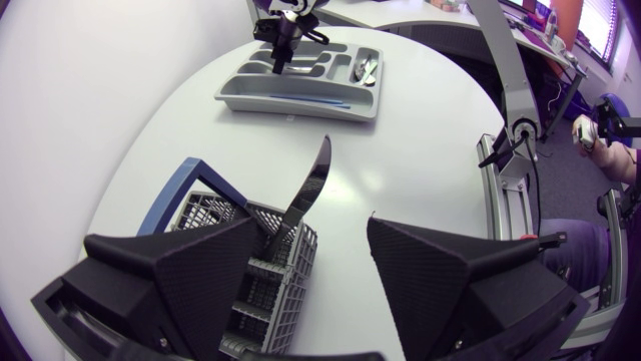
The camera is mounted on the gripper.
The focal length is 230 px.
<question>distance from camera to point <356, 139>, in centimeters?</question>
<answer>It's roughly 41.5 centimeters from the lens.</answer>
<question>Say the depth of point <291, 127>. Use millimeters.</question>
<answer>Somewhere near 457 millimeters.</answer>
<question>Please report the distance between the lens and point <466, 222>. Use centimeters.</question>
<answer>I'd estimate 29.1 centimeters.</answer>
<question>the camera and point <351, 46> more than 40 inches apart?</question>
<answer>no</answer>
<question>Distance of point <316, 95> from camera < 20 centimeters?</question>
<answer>no</answer>
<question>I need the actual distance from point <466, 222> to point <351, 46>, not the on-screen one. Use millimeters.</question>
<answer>It's about 504 millimeters.</answer>
